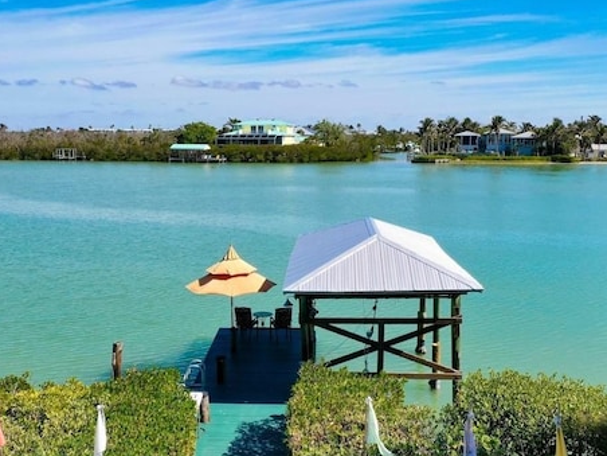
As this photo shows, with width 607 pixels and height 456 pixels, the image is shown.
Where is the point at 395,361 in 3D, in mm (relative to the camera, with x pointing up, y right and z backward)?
(-2988, 2063, -15003)

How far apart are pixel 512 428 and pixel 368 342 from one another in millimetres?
3703

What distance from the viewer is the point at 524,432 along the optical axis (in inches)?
303

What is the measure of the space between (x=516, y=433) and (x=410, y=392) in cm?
547

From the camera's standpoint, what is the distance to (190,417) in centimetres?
819

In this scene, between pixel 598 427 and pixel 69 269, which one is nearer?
pixel 598 427

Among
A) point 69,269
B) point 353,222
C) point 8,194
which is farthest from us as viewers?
point 8,194

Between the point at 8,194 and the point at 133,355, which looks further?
the point at 8,194

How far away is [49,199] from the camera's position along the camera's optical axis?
166 feet

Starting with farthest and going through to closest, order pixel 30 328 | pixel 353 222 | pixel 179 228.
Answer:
pixel 179 228
pixel 30 328
pixel 353 222

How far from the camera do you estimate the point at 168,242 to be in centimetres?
3079

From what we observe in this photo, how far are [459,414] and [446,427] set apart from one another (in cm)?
33

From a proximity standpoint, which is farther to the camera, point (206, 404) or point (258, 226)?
point (258, 226)

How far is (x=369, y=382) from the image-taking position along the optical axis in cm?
898

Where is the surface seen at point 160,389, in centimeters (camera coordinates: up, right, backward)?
(-210, -186, -863)

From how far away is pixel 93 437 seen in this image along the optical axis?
7.28 metres

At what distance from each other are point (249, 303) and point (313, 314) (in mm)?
8247

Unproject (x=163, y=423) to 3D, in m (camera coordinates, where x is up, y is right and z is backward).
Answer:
(-2.26, -1.63, -7.68)

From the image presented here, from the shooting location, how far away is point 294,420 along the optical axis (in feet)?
25.7

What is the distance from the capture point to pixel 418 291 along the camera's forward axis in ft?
33.6

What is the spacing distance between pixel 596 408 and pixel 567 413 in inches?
19.1

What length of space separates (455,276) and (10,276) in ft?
58.5

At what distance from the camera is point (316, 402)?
8177 mm
